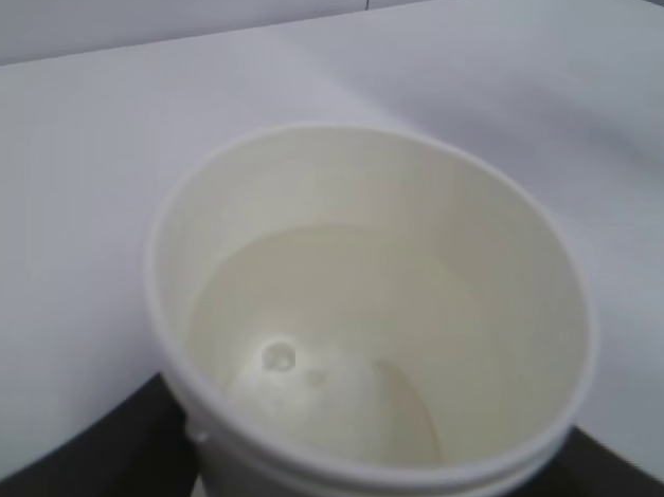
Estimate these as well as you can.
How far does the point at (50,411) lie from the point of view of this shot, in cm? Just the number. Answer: 14.8
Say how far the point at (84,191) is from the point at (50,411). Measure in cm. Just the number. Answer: 10.7
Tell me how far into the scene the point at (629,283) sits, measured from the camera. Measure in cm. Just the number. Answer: 22.5
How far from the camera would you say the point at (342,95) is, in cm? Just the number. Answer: 33.1
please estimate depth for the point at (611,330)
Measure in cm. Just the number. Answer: 20.2
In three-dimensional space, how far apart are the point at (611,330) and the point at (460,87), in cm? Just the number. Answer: 22.0
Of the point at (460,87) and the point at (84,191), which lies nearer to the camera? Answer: point at (84,191)
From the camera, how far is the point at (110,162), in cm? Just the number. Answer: 24.2
